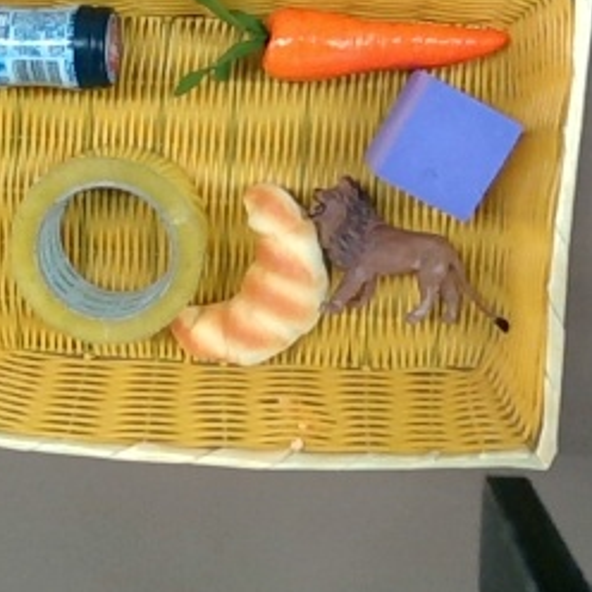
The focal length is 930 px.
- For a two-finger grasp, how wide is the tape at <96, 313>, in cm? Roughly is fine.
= 11
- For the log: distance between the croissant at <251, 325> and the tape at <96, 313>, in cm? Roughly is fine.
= 9
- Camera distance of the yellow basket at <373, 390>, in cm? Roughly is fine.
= 57
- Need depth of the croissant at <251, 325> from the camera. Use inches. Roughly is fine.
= 22
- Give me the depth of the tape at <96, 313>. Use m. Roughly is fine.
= 0.54
